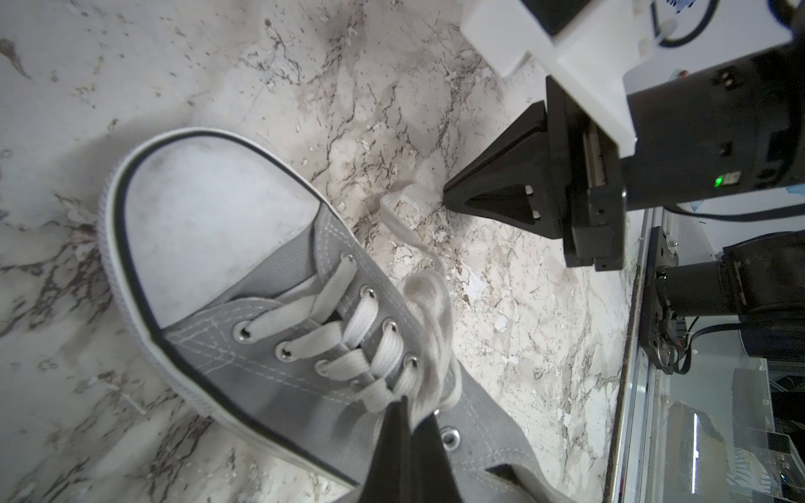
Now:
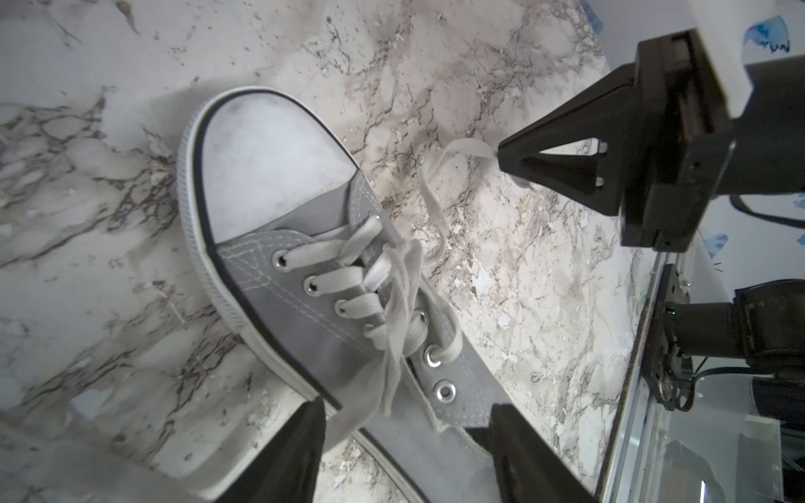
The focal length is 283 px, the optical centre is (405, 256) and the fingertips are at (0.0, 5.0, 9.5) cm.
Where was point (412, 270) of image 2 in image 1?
[397, 310]
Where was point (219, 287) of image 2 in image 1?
[176, 376]
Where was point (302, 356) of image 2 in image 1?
[286, 429]
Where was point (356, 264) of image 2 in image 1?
[332, 319]
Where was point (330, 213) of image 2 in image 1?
[294, 265]
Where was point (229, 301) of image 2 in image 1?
[190, 388]
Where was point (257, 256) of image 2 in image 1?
[214, 334]
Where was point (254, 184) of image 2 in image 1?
[197, 253]
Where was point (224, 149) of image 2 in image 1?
[152, 217]
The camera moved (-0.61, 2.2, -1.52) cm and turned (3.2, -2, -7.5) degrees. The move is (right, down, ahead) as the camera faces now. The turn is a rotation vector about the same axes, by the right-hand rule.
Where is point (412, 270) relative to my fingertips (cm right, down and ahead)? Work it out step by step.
Same point in image 1: (397, 310)
Lens distortion: small
Without the rotation = (397, 310) rotated by (-3.2, 2, 7.5) degrees = (399, 326)
Disparity in y = 326 - 270 = 56 px
Pixels from centre = 326 - 256 = 70 px
Depth = (focal length * move down - pixels from centre * move ahead) / disparity = (283 * 2.2 - 70 * (-1.52)) / 56 = (622.6 - (-106.4)) / 56 = 729 / 56 = 13.0 cm
Right of the camera = (x - centre x) * depth / focal length = (412 - 405) * 13.0 / 283 = 0.3 cm
Down from the camera = (y - centre y) * depth / focal length = (270 - 256) * 13.0 / 283 = 0.6 cm
Offset = (right, down, depth) - fingertips = (0.3, 0.6, 13.0) - (0.0, 5.0, 9.5) = (0.3, -4.4, 3.5) cm
Between the fingers? no
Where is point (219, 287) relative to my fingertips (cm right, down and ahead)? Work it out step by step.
Same point in image 1: (176, 376)
Lens distortion: small
Without the rotation = (176, 376) rotated by (-3.2, 2, 7.5) degrees = (173, 361)
Disparity in y = 361 - 287 = 74 px
Pixels from centre = 361 - 256 = 105 px
Depth = (focal length * move down - pixels from centre * move ahead) / disparity = (283 * 2.2 - 105 * (-1.52)) / 74 = (622.6 - (-159.6)) / 74 = 782.2 / 74 = 10.6 cm
Right of the camera = (x - centre x) * depth / focal length = (219 - 405) * 10.6 / 283 = -7.0 cm
Down from the camera = (y - centre y) * depth / focal length = (287 - 256) * 10.6 / 283 = 1.2 cm
Offset = (right, down, depth) - fingertips = (-7.0, 1.2, 10.6) - (0.0, 5.0, 9.5) = (-7.0, -3.8, 1.1) cm
Between the fingers? no
